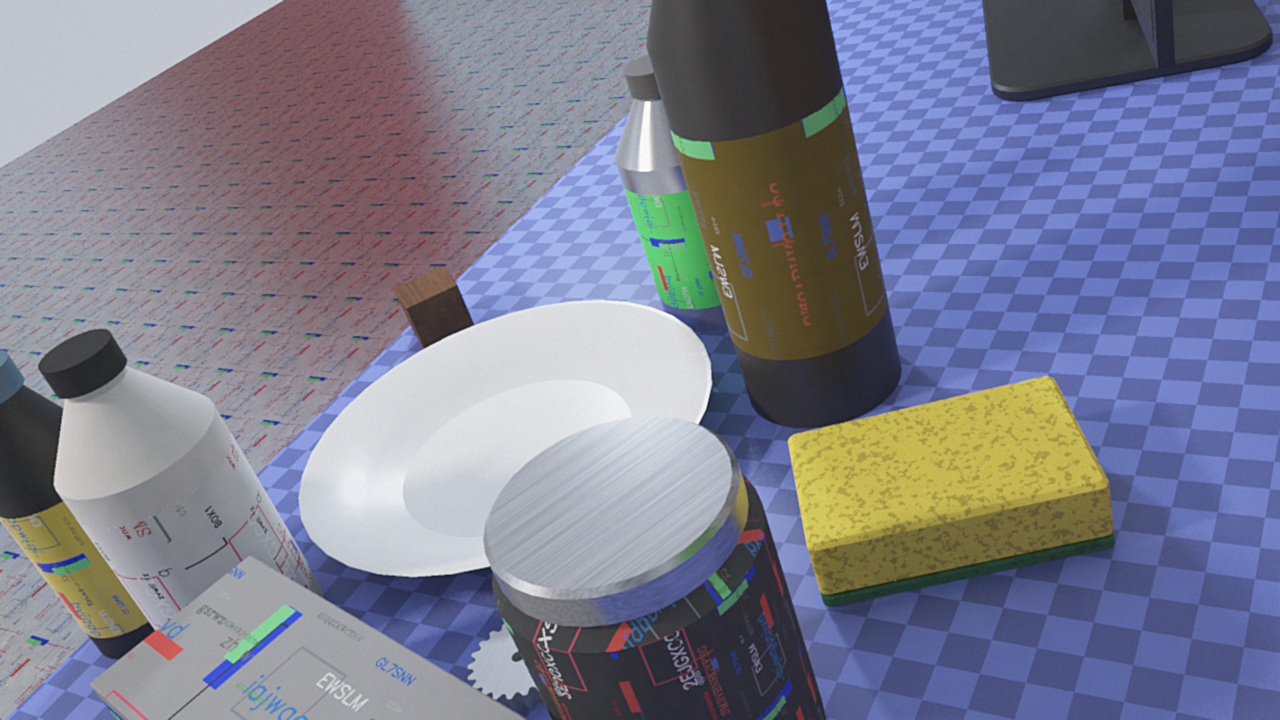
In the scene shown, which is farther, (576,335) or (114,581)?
(576,335)

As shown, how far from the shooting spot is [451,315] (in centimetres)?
72.4

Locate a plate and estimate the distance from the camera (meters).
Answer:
(484,424), 0.637 meters

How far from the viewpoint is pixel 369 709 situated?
0.388m

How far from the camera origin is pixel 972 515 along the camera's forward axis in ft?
1.442

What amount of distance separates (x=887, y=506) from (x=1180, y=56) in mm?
453

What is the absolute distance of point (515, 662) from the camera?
0.477m

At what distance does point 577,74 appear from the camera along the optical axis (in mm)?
3787

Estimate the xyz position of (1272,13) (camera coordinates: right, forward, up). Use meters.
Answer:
(0.414, 0.783, 0.227)

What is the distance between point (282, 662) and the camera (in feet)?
1.377

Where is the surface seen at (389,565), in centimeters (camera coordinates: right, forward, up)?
(-11.1, 52.9, -9.1)

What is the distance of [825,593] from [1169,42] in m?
0.331

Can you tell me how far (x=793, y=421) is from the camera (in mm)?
563

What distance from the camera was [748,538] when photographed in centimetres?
35.7

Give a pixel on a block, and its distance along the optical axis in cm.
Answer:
(434, 307), 71.8 cm

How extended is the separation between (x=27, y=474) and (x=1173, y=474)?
0.473 meters

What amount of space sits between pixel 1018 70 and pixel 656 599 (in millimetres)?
586

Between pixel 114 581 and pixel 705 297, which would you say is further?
pixel 705 297

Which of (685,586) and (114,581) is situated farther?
(114,581)
